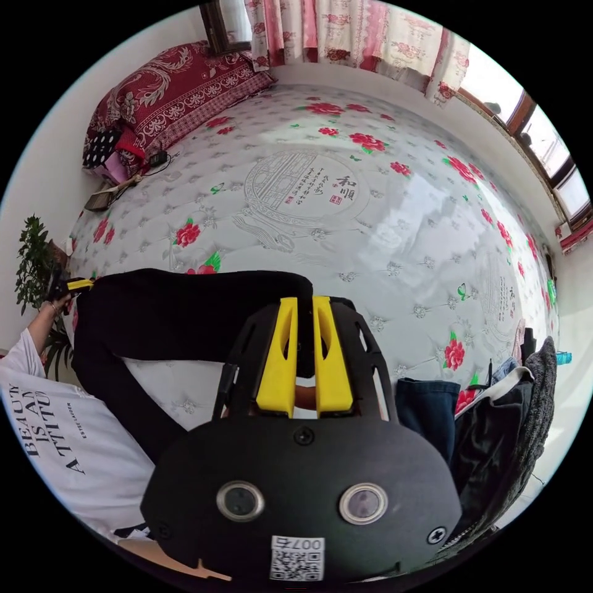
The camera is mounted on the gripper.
> How far does point 423,224 sit from point 417,253 in inches? No need to be exact. Digits only.
5
> i need the depth for point 414,254
I need it in inches. No need to be exact. Digits only.
17
> Estimate the camera's range to point 423,224. I need it in inches. No need to be exact. Digits only.
18
> For point 150,349 and point 345,186, whose distance to the camera is larger?
point 345,186
